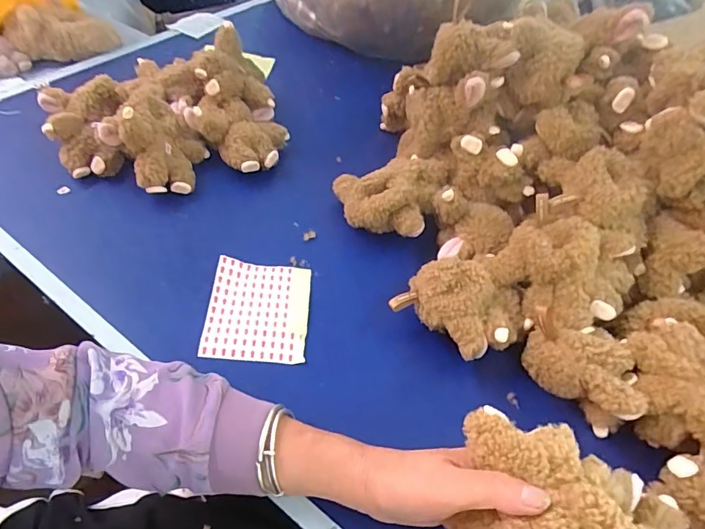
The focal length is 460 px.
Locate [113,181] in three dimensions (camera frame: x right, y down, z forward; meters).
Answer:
(-0.291, -0.098, 0.554)

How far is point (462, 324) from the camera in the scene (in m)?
0.436

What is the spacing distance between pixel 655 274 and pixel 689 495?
21.1cm

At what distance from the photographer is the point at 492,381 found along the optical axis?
17.18 inches

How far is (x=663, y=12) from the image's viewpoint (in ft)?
3.552

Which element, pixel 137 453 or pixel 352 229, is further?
pixel 352 229

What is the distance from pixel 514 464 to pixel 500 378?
166 millimetres

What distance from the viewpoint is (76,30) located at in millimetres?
714

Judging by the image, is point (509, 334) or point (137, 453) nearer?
point (137, 453)

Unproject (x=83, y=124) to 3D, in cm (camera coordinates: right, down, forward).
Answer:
(-32.4, -16.6, 55.4)

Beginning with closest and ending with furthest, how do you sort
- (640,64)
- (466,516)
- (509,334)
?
(466,516), (509,334), (640,64)

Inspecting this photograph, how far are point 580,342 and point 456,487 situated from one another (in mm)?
201

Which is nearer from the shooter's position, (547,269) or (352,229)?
(547,269)

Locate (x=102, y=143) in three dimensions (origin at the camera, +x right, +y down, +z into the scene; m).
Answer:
(-0.293, -0.138, 0.536)

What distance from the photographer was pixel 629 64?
1.875ft

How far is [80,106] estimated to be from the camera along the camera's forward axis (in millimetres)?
552

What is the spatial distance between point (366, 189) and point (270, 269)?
0.143 meters

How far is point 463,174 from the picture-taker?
21.99 inches

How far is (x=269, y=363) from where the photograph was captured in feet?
1.398

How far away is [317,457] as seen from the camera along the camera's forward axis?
312 millimetres

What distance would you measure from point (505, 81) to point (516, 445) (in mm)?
403

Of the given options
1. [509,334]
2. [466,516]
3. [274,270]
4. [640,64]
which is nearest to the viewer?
[466,516]

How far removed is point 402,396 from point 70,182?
456 mm
